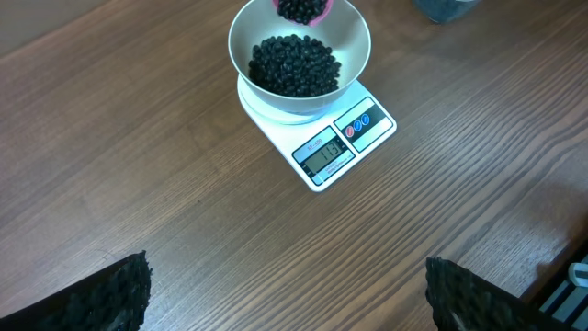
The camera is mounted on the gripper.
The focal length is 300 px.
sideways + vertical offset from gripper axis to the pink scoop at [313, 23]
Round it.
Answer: right by 2 centimeters and up by 7 centimeters
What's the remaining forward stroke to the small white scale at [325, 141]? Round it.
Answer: 30 centimeters
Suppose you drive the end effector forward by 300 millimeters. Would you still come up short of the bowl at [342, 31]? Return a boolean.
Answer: true
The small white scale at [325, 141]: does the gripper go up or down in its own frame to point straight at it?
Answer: down
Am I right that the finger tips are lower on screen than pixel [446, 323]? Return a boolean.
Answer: false
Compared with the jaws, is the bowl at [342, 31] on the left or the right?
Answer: right
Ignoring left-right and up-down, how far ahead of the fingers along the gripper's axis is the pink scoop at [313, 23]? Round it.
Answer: 30 centimeters
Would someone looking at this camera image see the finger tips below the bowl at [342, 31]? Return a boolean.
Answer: true
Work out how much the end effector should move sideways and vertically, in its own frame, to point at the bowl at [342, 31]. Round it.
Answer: right by 6 centimeters and up by 6 centimeters
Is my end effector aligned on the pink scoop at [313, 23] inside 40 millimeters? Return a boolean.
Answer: false
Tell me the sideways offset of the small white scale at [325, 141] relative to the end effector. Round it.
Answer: right by 4 centimeters
